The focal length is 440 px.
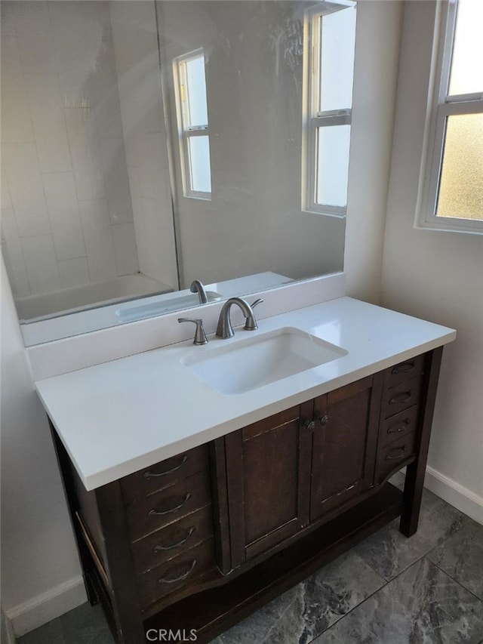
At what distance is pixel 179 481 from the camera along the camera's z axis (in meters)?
1.14

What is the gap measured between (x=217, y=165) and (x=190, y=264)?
0.43 metres

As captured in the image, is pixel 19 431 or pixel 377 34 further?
pixel 377 34

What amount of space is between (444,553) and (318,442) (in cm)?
90

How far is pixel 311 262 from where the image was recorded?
195 centimetres

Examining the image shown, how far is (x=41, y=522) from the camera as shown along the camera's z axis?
4.78 ft

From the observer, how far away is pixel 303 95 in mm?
1812

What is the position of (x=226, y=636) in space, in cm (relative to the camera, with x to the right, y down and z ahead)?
(-5, 107, 151)

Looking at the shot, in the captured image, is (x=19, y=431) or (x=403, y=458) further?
(x=403, y=458)

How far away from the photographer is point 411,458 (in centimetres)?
175

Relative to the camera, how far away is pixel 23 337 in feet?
4.26

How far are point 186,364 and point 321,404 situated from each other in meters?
0.45

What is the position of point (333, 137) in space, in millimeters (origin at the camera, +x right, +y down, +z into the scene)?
(386, -771, 1840)

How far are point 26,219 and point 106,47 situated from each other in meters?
0.64

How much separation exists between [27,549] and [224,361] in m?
0.89

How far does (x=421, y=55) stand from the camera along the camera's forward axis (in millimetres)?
1722

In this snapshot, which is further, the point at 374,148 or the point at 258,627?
the point at 374,148

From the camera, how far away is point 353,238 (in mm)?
1963

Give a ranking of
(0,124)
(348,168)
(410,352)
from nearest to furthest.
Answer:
(0,124) < (410,352) < (348,168)

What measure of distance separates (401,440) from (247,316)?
2.48 feet

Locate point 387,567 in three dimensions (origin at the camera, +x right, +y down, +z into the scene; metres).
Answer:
(0.57, 0.96, 1.74)

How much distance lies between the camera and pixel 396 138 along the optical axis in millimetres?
1894

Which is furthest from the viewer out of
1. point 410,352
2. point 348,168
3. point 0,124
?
point 348,168
